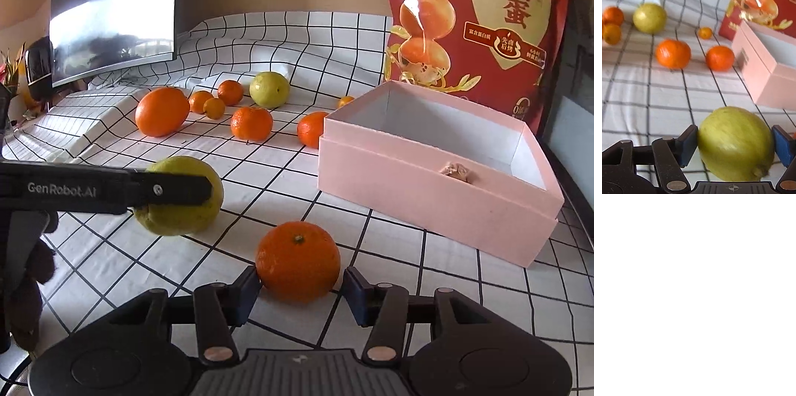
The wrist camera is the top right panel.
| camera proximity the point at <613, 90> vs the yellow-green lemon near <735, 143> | yellow-green lemon near <735, 143> |
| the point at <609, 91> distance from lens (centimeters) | 20.4 |
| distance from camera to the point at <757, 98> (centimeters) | 25.5 |
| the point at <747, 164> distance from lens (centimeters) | 10.8 |
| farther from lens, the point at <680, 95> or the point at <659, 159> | point at <680, 95> |
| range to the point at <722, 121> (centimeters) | 12.7 |
